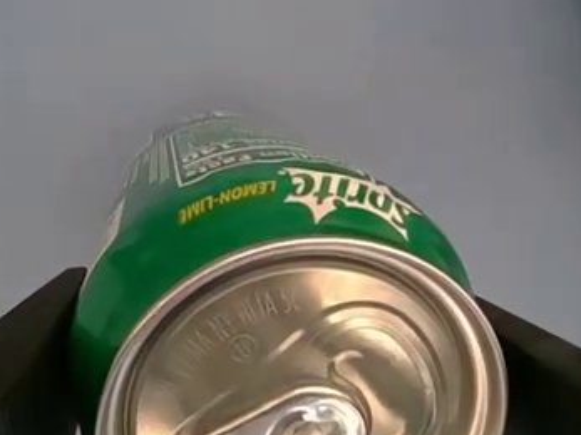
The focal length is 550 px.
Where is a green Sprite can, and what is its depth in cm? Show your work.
Position in the image: (290, 365)
Edge pixels: (76, 314), (481, 314)
Size in pixels = 481 - 76 = 405 px
True size ≈ 5.6 cm
Depth = focal length · true size / size in pixels = 550 · 5.6 / 405 = 7.6 cm
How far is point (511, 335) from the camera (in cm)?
8.2
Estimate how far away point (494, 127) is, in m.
0.18
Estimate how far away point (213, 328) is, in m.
0.07
